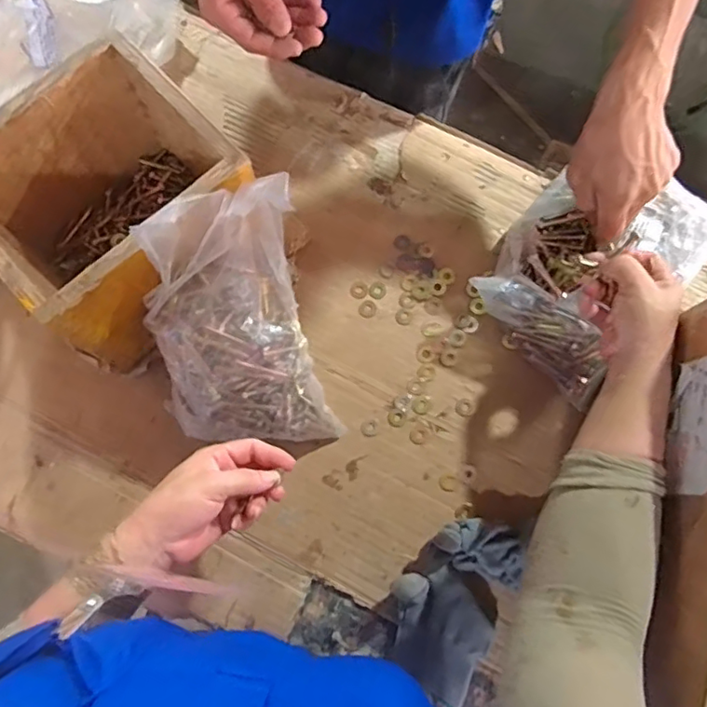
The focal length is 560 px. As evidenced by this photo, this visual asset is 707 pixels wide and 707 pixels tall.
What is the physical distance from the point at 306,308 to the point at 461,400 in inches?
7.67

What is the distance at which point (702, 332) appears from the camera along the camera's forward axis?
446 millimetres

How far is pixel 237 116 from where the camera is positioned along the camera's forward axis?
2.220ft

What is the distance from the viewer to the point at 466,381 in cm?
60.2

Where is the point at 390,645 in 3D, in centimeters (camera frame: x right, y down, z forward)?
(3.6, 28.0, 53.5)

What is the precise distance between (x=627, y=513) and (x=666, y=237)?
338 millimetres

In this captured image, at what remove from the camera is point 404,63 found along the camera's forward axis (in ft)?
2.097

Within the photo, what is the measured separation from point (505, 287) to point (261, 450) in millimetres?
289

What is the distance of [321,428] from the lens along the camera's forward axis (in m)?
0.568

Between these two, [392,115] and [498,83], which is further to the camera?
[498,83]

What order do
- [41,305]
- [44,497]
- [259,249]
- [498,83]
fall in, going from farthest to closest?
[498,83] > [44,497] > [259,249] > [41,305]

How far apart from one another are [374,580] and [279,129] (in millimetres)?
521

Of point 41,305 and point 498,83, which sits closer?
point 41,305

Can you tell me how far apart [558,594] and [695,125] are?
69.43 inches

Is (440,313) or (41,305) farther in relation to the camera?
(440,313)

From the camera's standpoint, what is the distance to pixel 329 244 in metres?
0.634

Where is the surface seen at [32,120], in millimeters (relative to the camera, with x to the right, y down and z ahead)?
(-277, -201, 481)

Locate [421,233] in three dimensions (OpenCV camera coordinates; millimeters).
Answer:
(78, -138, 645)

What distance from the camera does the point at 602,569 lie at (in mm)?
361

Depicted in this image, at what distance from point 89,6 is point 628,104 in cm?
55.6

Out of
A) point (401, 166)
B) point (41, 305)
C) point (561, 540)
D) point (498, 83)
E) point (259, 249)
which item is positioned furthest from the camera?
point (498, 83)

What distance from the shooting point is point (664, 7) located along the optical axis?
0.463m

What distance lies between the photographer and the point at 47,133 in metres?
0.504
